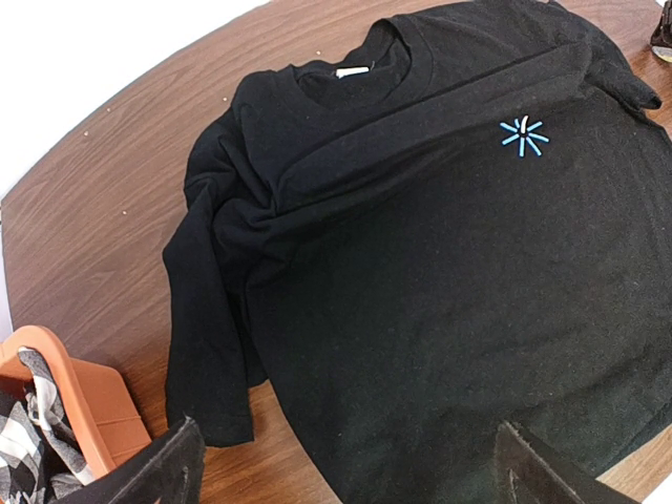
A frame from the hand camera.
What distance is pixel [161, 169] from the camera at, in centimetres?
32.0 centimetres
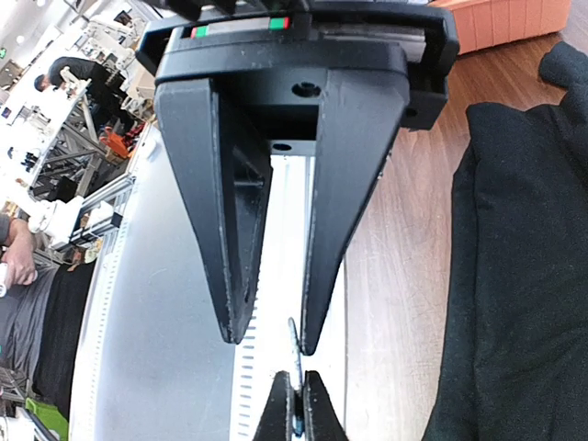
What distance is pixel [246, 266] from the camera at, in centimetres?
10.6 centimetres
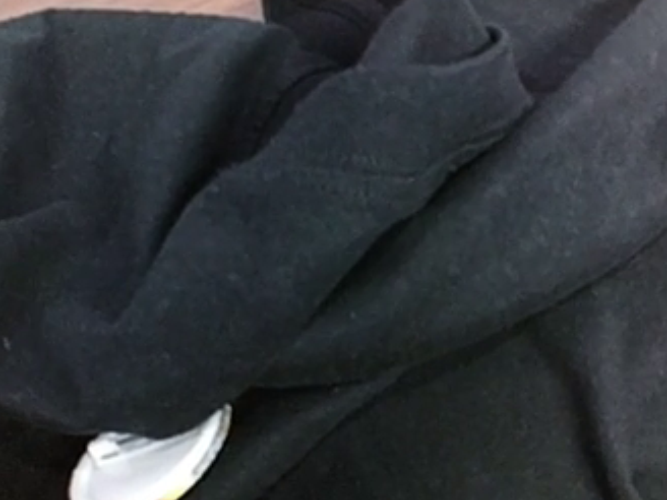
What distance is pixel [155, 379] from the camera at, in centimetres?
12.6 centimetres
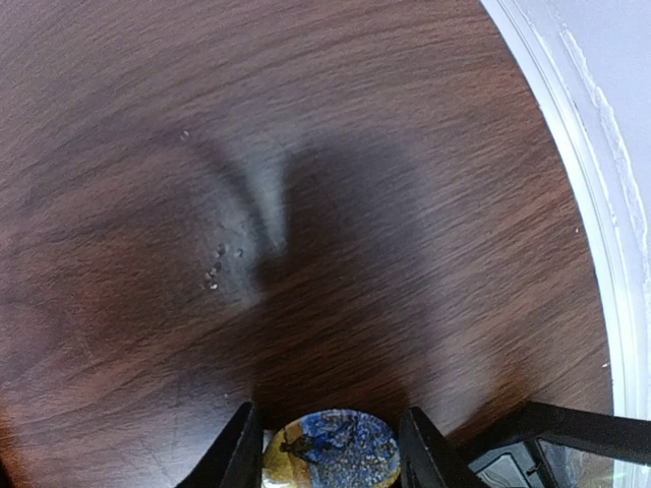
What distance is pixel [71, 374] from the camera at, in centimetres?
9.1 centimetres
